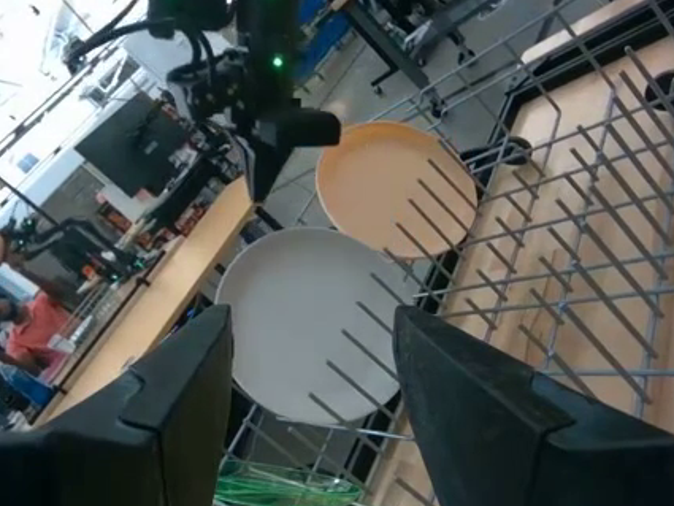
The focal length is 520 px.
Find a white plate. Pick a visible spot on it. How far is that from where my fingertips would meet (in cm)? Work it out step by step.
Where the fingertips would meet: pixel (315, 326), depth ≈ 11.0 cm
White plate: pixel (297, 279), depth ≈ 51.4 cm
Forward = object depth − fingertip depth = 51.4 − 11.0 = 40.4 cm
Right of the fingertips ≈ 1.9 cm
Down from the fingertips ≈ 2.4 cm
Distance = √(forward² + right² + down²) = √(40.4² + 1.9² + 2.4²) = 40.5 cm
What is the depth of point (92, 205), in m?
3.32
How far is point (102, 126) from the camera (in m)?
2.98
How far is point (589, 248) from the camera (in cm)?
47.4
